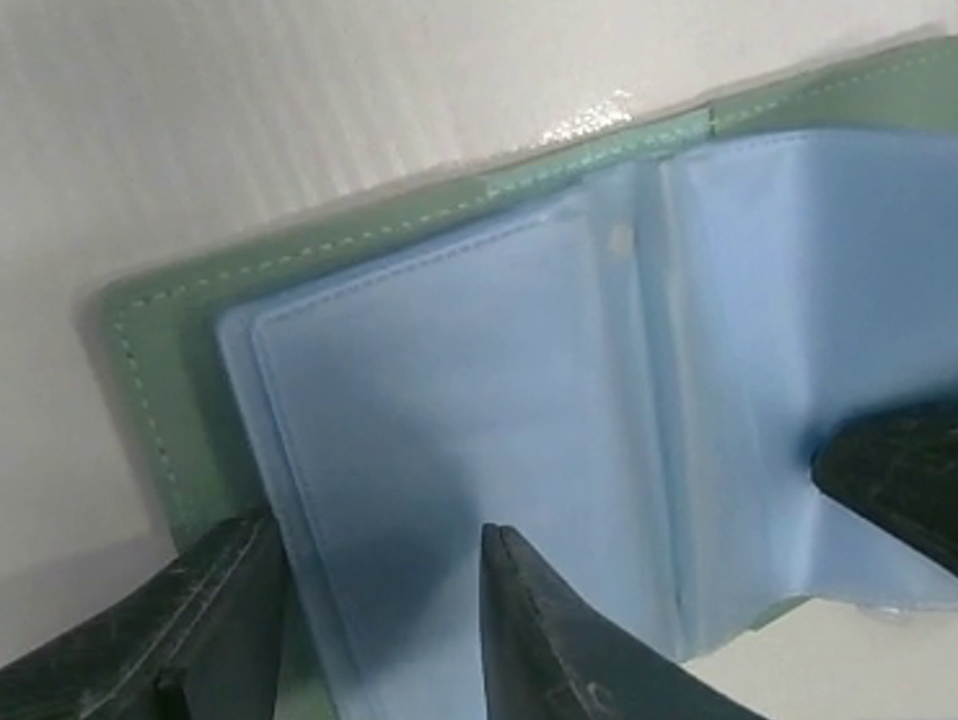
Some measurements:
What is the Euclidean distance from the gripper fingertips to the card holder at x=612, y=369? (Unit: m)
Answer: 0.050
